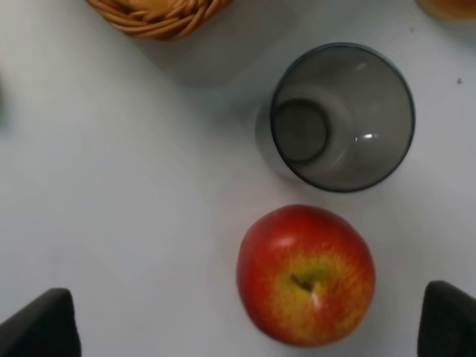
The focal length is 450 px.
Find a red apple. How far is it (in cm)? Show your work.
Pixel: (306, 271)
Edges: (237, 264), (374, 287)
Apparent size = √((374 - 237)² + (287 - 264)²) = 139 px
Actual size ≈ 7.5 cm
Distance from the camera = focal length × actual size / apparent size = 450 × 7.5 / 139 = 24.3 cm
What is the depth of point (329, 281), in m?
0.236
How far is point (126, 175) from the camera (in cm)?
29.0
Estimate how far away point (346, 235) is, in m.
0.241
